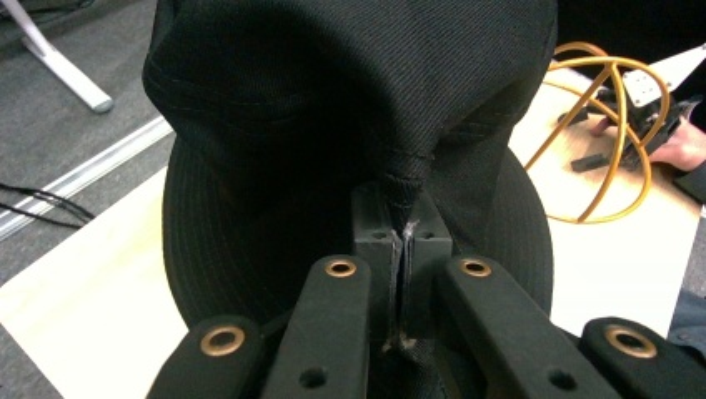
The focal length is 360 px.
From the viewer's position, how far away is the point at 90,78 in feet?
4.376

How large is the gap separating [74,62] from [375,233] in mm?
1754

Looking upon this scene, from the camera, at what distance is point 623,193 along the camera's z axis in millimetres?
514

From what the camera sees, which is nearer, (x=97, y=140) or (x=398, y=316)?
(x=398, y=316)

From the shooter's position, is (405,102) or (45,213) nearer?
(405,102)

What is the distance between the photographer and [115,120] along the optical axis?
124.6cm

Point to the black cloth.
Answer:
(350,107)

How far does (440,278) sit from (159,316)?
0.385 metres

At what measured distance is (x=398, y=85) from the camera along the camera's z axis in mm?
72

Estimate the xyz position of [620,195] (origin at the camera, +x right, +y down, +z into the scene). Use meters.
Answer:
(0.385, -0.005, 0.511)

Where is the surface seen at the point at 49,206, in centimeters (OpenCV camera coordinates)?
(-90.5, 2.4, 107.0)

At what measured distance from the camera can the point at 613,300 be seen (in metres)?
0.431

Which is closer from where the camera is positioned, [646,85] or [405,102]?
[405,102]

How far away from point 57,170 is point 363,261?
1413 mm

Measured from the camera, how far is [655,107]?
444 millimetres

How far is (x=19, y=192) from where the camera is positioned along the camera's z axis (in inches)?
42.76

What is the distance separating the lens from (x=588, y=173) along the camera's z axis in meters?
0.533

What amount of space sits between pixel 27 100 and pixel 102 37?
0.388 m
